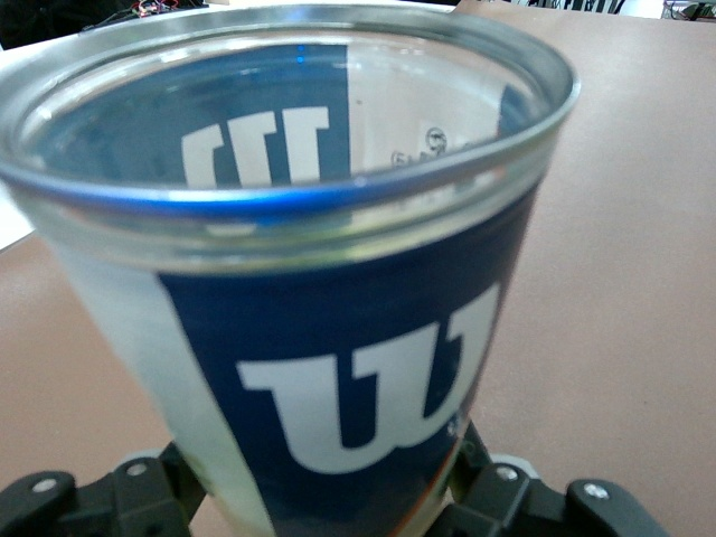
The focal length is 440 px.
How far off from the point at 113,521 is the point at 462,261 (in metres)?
0.09

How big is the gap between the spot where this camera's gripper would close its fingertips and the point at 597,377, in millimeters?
183

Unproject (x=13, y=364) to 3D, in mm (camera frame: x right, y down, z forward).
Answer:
(-223, 58, 275)

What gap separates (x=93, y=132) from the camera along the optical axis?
11.3 centimetres

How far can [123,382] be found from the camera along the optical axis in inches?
10.40

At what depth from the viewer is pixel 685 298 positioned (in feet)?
1.01

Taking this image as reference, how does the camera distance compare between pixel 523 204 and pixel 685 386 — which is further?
pixel 685 386

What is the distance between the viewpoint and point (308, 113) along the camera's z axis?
14.7 centimetres

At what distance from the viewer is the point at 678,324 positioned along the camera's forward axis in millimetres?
291

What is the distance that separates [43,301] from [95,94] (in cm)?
27.0

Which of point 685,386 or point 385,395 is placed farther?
point 685,386

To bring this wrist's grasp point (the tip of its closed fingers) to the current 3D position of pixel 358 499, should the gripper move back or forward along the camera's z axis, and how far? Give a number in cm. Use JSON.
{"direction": "back", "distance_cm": 6.6}

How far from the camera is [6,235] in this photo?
0.38 m

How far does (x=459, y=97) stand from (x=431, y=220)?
7.6 cm

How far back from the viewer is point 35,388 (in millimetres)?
262

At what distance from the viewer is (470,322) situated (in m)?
0.09

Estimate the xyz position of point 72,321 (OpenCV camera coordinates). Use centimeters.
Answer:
(-20.3, 3.4, 30.2)

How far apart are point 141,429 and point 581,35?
973mm

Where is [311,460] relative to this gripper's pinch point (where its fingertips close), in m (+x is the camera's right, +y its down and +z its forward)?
(0.000, -0.024, -0.076)

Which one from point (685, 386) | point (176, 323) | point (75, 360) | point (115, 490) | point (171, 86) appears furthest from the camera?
point (75, 360)

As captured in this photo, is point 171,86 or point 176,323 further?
point 171,86

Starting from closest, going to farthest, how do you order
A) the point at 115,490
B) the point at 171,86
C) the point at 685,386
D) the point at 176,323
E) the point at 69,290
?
the point at 176,323 → the point at 115,490 → the point at 171,86 → the point at 685,386 → the point at 69,290

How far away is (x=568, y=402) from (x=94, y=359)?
0.29 m

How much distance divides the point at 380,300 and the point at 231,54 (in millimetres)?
105

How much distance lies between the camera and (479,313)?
0.288ft

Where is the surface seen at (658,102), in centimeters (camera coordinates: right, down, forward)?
(39.9, -23.0, 57.8)

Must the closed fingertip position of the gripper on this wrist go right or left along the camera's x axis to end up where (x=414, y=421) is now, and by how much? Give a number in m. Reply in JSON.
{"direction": "right", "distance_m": 0.021}
